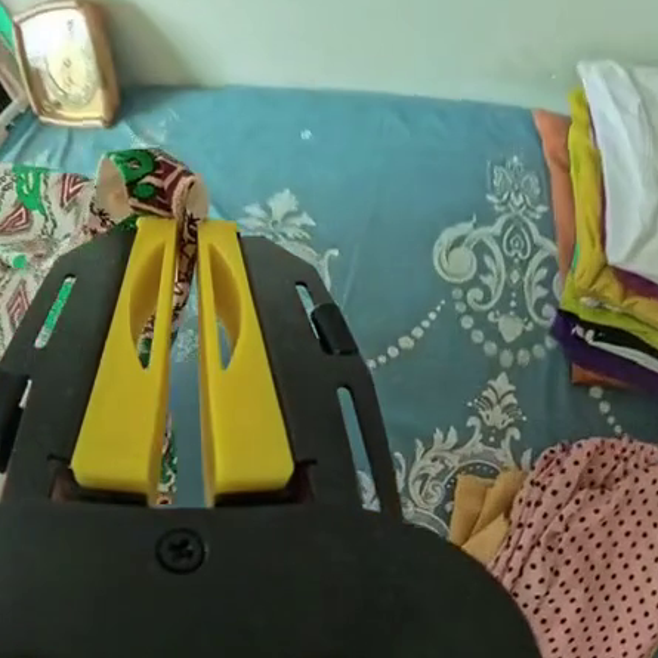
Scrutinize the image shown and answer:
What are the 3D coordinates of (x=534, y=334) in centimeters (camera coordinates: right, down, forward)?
(26.9, 1.8, 53.2)

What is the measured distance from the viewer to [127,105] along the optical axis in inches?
33.34

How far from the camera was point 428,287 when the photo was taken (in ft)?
1.896

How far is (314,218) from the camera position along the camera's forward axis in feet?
2.120

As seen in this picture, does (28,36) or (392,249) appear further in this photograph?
(28,36)

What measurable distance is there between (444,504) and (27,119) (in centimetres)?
137.0

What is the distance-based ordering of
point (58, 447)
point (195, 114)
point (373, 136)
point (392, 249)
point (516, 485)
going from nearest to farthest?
1. point (58, 447)
2. point (516, 485)
3. point (392, 249)
4. point (373, 136)
5. point (195, 114)

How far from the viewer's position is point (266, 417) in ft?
0.242

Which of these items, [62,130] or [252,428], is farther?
[62,130]

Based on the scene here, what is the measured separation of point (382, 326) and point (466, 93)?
470 mm

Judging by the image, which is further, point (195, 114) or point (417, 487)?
point (195, 114)

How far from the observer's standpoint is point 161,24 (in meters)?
0.684

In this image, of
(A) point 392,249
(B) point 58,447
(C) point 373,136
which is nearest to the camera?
(B) point 58,447

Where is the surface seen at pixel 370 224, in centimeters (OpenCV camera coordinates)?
(6.7, -15.5, 62.7)

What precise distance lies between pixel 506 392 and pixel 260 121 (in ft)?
2.101

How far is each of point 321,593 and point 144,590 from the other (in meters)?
0.023

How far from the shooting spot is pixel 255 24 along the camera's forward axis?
65.2 centimetres

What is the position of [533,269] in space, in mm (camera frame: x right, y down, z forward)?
(289, -67, 565)

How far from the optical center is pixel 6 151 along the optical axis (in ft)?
2.836

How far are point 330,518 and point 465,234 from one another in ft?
1.959

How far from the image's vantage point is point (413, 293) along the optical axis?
57.8cm

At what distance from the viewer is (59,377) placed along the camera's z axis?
0.063 meters

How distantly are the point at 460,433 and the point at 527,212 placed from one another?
33.2 cm
